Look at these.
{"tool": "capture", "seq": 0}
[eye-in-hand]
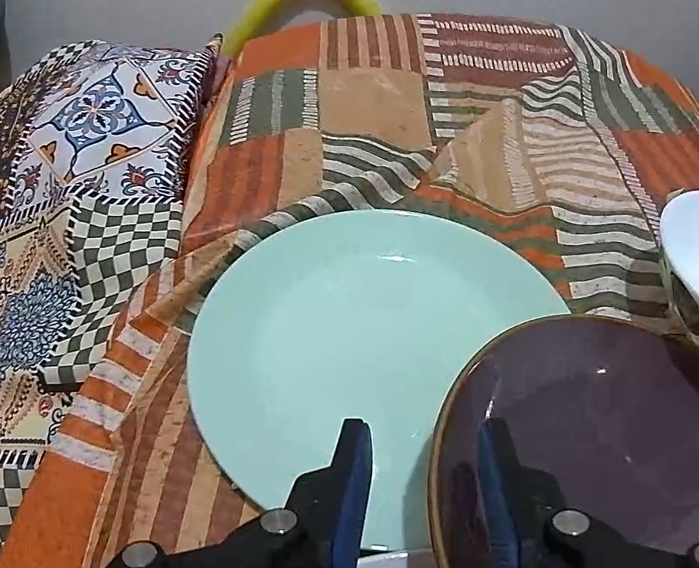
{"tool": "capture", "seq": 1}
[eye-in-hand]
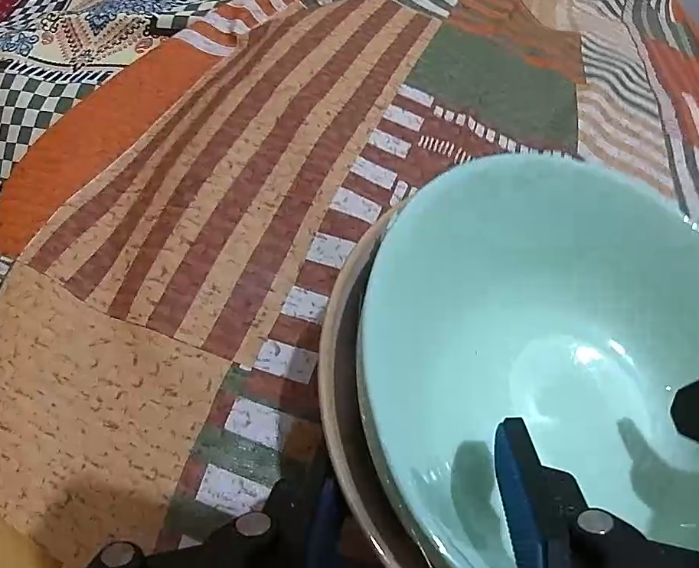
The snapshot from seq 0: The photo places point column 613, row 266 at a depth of 25.2 cm.
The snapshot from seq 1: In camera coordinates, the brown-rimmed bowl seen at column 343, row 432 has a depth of 9.3 cm.
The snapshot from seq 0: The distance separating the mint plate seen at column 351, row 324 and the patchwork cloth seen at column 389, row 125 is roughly 28.7 cm.
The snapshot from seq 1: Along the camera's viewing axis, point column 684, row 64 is 42.1 cm out.
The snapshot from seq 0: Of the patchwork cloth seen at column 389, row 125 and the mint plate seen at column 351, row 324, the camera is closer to the mint plate.
